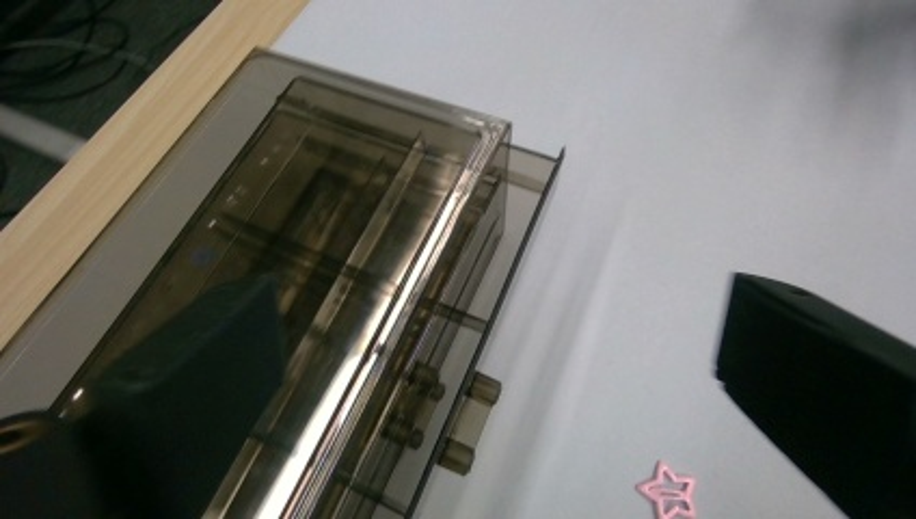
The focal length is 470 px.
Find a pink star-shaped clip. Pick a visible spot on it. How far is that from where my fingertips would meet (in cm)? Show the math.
Where the fingertips would meet: at (497, 290), depth ≈ 11.4 cm
Pink star-shaped clip: at (666, 489), depth ≈ 23.5 cm
Forward = object depth - fingertip depth = 23.5 - 11.4 = 12.1 cm
Right of the fingertips ≈ 9.6 cm
Down from the fingertips ≈ 10.9 cm
Distance = √(forward² + right² + down²) = √(12.1² + 9.6² + 10.9²) = 18.9 cm
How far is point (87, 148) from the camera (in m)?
0.354
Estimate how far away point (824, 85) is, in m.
0.332
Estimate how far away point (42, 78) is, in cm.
138.6
